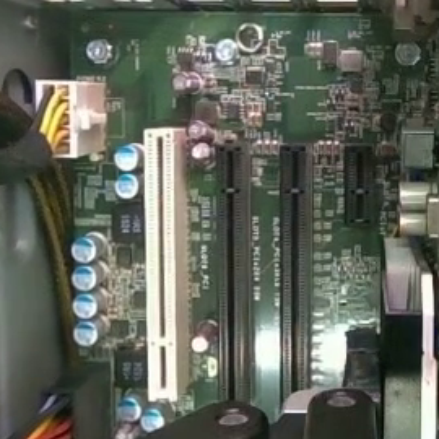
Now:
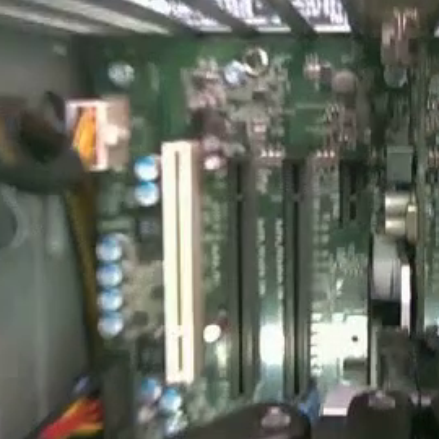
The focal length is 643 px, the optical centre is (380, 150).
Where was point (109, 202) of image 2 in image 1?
[85, 196]
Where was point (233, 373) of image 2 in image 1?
[223, 389]
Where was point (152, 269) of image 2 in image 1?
[133, 272]
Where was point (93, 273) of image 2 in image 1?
[67, 277]
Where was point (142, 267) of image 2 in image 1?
[122, 270]
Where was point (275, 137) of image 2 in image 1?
[272, 122]
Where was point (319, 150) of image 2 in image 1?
[321, 137]
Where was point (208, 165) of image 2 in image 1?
[196, 153]
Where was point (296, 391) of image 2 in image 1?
hidden
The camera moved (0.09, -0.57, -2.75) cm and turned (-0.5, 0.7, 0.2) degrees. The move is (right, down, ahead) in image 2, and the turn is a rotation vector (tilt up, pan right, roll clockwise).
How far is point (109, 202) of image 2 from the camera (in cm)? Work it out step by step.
Match in image 1: (85, 196)
Lens distortion: small
Corrected for the turn = (85, 196) rotated by (0.5, -0.7, -0.2) degrees = (76, 192)
Shift in x = 76 - 109 = -33 px
Pixels from centre = 76 - 380 = -304 px
Depth = (focal length · move right - pixels from centre · move ahead) / shift = (643 · 0.09 - (-304) · (-2.75)) / (-33) = (57.87 - 836) / (-33) = -778.13 / (-33) = 23.6 cm
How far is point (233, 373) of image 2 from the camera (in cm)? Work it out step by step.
Match in image 1: (223, 389)
Lens distortion: small
Corrected for the turn = (223, 389) rotated by (0.5, -0.7, -0.2) degrees = (216, 384)
Shift in x = 216 - 233 = -17 px
Pixels from centre = 216 - 380 = -164 px
Depth = (focal length · move right - pixels from centre · move ahead) / shift = (643 · 0.09 - (-164) · (-2.75)) / (-17) = (57.87 - 451) / (-17) = -393.13 / (-17) = 23.1 cm
